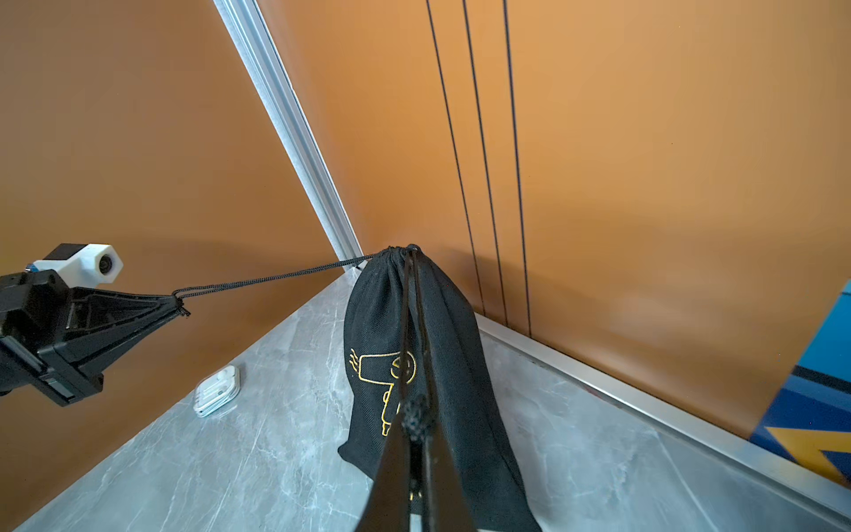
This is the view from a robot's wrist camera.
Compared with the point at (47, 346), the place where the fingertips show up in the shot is lower.
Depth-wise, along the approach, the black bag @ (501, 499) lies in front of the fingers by 7 centimeters.
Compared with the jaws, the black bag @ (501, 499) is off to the right.
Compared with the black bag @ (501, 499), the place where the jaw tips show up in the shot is higher.
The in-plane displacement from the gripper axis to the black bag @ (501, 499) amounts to 6 centimeters right and 17 centimeters down.
